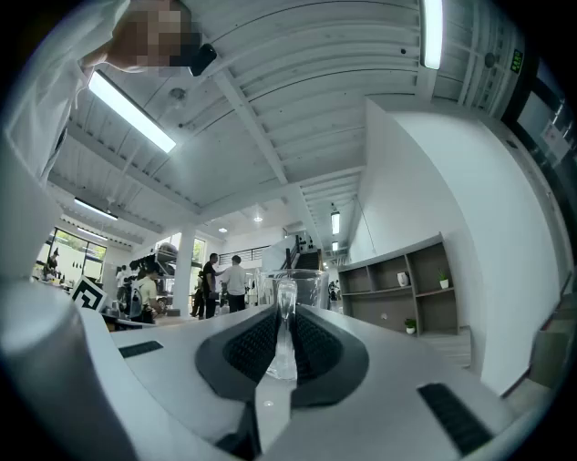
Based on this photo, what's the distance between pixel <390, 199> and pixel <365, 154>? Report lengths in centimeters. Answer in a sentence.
As the crow flies, pixel <390, 199> to pixel <365, 154> is 86.1 centimeters.
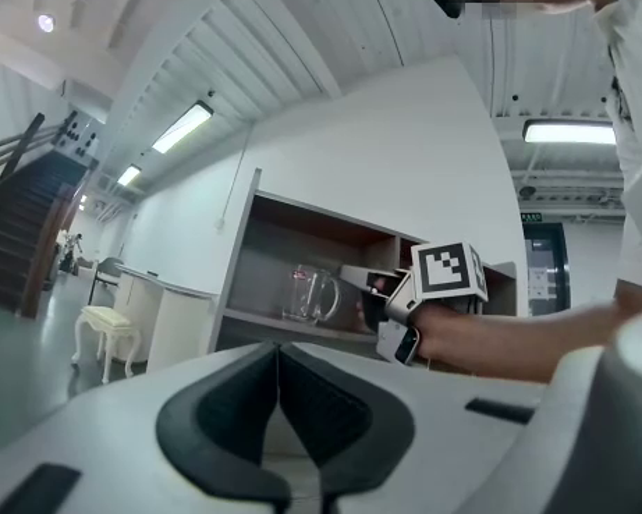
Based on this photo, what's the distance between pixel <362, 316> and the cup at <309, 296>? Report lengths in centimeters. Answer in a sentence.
As the crow flies, pixel <362, 316> to the cup at <309, 296> is 9.7 centimeters.
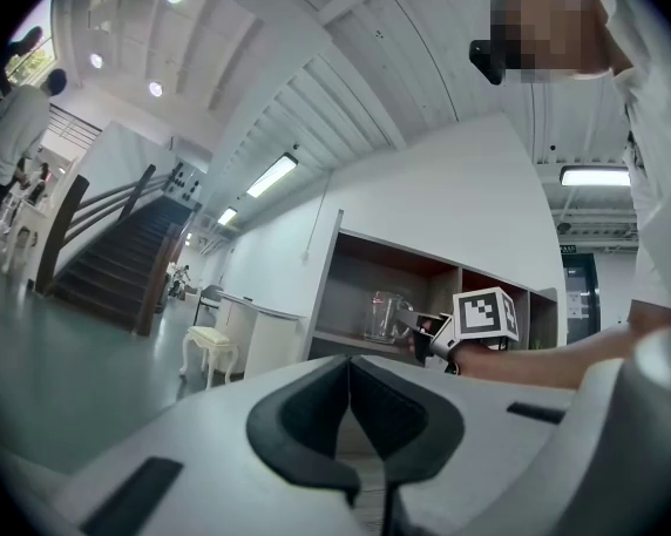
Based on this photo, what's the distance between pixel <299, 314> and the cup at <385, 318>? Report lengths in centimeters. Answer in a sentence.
As the crow flies, pixel <299, 314> to the cup at <385, 318> is 135.9 centimeters.
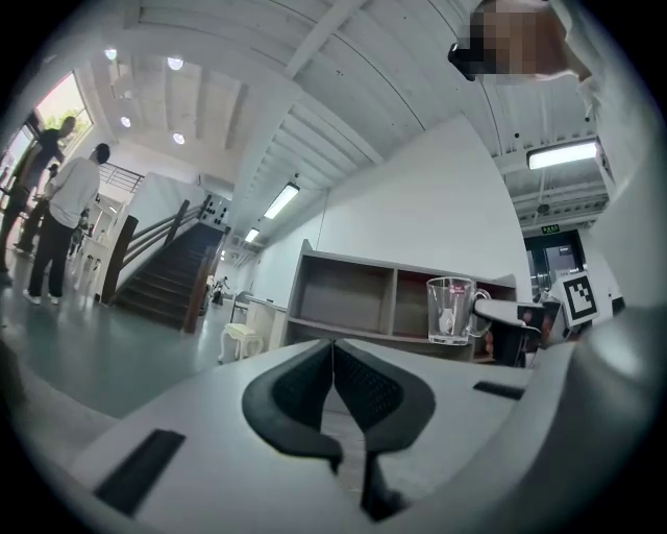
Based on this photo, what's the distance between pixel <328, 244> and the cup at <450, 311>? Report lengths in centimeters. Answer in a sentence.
As the crow flies, pixel <328, 244> to the cup at <450, 311> is 175.1 centimeters.
